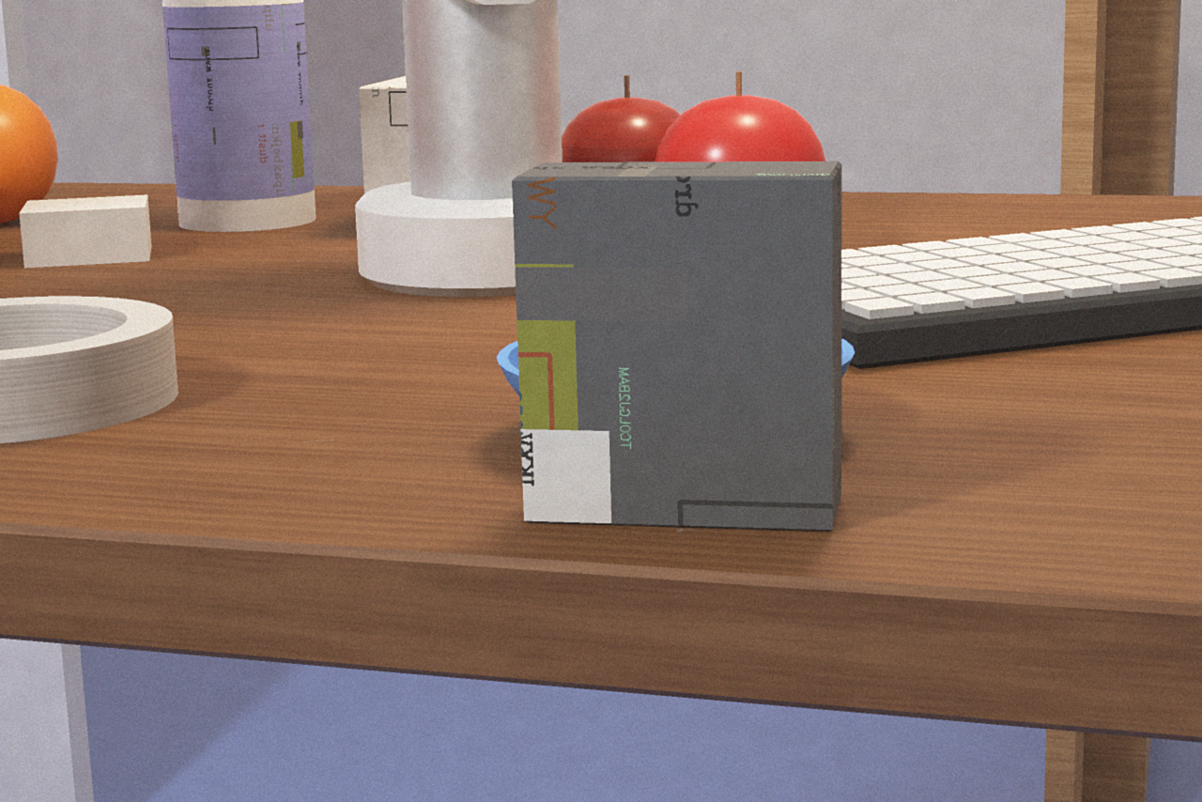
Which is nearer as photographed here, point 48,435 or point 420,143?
point 48,435

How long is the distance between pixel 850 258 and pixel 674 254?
29.1 centimetres

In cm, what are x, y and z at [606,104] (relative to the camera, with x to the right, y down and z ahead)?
(0.2, -13.3, 89.6)

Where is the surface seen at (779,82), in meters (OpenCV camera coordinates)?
(0.287, -0.511, 3.208)

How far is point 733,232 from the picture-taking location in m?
0.45

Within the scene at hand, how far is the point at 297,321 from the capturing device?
73.2 centimetres

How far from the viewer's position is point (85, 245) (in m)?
0.87

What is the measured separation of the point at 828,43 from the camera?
10.396 feet

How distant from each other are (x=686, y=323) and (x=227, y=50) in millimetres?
545

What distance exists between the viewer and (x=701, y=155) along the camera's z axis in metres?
0.81

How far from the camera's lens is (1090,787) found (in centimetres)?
231.6

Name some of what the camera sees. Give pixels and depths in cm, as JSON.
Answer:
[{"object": "box", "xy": [680, 343], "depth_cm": 45.7}]

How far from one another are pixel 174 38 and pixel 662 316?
563mm

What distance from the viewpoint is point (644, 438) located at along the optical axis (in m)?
0.46

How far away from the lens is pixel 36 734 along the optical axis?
233.7cm

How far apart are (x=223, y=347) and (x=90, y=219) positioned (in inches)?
8.35

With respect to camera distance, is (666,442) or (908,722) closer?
(666,442)

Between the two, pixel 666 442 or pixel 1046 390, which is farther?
pixel 1046 390
